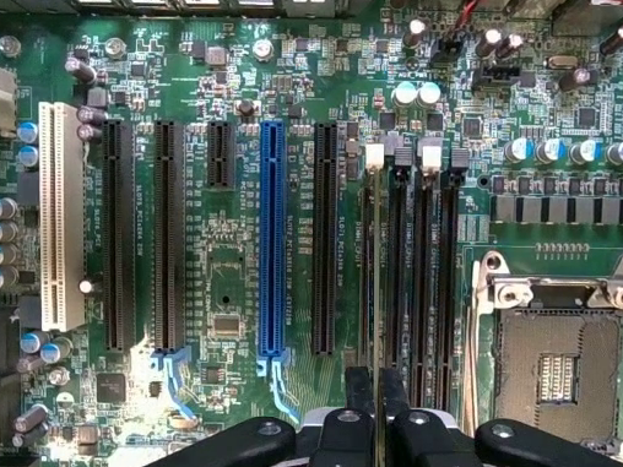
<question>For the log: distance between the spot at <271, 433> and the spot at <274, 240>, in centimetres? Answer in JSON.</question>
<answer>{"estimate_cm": 9.5}</answer>
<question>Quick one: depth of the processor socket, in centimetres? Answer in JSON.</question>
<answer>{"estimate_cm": 18.9}</answer>
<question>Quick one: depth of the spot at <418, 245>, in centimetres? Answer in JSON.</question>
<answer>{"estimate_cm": 18.7}</answer>
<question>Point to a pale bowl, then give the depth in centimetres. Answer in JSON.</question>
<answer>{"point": null, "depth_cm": null}</answer>
